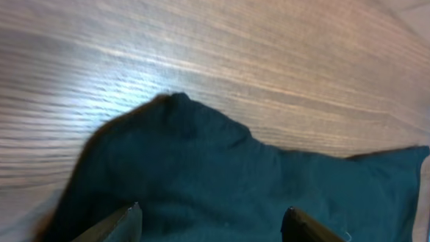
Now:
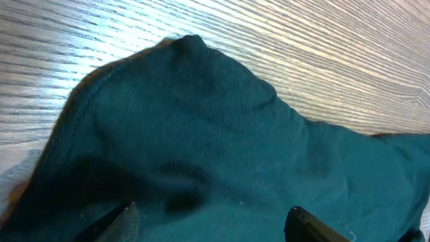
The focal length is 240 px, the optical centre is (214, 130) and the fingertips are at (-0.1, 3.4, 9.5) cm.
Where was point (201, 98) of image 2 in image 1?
[187, 141]
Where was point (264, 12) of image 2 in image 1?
[238, 66]
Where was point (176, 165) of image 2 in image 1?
[170, 195]
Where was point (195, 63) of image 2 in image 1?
[182, 115]
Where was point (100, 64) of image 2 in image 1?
[108, 119]
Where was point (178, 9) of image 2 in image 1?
[167, 72]
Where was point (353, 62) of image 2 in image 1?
[321, 97]
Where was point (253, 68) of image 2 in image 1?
[231, 111]
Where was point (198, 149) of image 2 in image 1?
[188, 182]
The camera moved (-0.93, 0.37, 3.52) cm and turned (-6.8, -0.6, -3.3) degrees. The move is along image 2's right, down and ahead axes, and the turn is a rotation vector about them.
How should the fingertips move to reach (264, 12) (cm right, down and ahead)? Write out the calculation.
In image 1: (238, 66)
Lens distortion: small
With the camera's turn undone = (238, 66) rotated by (6.8, 0.6, 3.3) degrees = (246, 36)
Parallax in y = 36 - 12 = 24 px
Pixels from centre = 36 - 130 = -94 px
Depth = (focal length * move down - pixels from centre * move ahead) / parallax = (240 * 0.37 - (-94) * 3.52) / 24 = (88.8 - (-330.88)) / 24 = 419.68 / 24 = 17.5 cm
Right of the camera = (x - centre x) * depth / focal length = (264 - 214) * 17.5 / 240 = 3.6 cm
Down from the camera = (y - centre y) * depth / focal length = (12 - 130) * 17.5 / 240 = -8.6 cm
From the fingertips = (right, down, depth) - fingertips = (3.6, -8.6, 17.5) - (-0.1, 3.4, 9.5) = (3.7, -12.0, 8.0) cm
Would the fingertips close on that exact spot? no
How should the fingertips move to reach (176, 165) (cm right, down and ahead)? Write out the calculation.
In image 1: (170, 195)
Lens distortion: small
With the camera's turn undone = (170, 195) rotated by (6.8, 0.6, 3.3) degrees = (171, 163)
Parallax in x = 171 - 176 = -5 px, too small to triangulate
Depth ≈ 14.2 cm
Right of the camera = (x - centre x) * depth / focal length = (176 - 214) * 14.2 / 240 = -2.2 cm
Down from the camera = (y - centre y) * depth / focal length = (165 - 130) * 14.2 / 240 = 2.1 cm
From the fingertips = (right, down, depth) - fingertips = (-2.2, 2.1, 14.2) - (-0.1, 3.4, 9.5) = (-2.1, -1.3, 4.7) cm
Would the fingertips close on that exact spot? no
